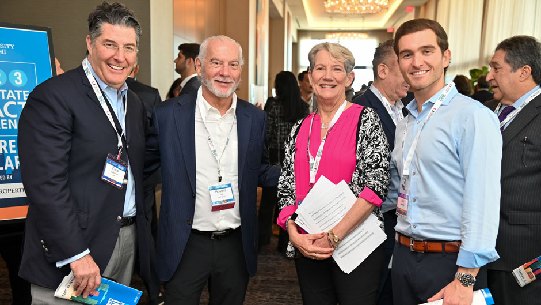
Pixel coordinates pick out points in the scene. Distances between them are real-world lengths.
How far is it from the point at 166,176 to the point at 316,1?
1608cm

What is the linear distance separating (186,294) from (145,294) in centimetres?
164

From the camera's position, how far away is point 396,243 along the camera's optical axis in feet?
5.93

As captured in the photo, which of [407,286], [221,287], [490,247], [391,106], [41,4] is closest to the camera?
[490,247]

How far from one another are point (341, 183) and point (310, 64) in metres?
0.64

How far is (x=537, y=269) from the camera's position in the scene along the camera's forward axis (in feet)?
6.14

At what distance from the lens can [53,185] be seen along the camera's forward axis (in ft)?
5.12

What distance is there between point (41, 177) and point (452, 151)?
153cm

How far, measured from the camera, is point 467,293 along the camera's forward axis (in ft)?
4.82

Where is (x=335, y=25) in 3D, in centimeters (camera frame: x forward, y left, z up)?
(2219, -347, 676)

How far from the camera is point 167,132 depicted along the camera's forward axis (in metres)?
2.08

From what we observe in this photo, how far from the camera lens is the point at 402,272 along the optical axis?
171 cm

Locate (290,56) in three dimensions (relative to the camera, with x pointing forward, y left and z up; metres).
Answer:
(20.86, -1.02, 4.77)

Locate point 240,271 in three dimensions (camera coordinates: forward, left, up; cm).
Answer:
(214, 15, -61)

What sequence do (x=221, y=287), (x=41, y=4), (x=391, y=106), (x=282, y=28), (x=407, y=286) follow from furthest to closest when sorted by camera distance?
(x=282, y=28)
(x=41, y=4)
(x=391, y=106)
(x=221, y=287)
(x=407, y=286)

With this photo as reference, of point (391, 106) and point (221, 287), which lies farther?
point (391, 106)

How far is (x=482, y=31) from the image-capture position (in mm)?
10312

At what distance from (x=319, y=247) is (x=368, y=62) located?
23522mm

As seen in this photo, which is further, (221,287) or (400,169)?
(221,287)

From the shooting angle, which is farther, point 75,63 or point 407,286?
point 75,63

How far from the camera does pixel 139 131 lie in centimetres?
195

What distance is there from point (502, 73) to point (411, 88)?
949mm

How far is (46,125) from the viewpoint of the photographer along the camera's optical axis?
1.57 metres
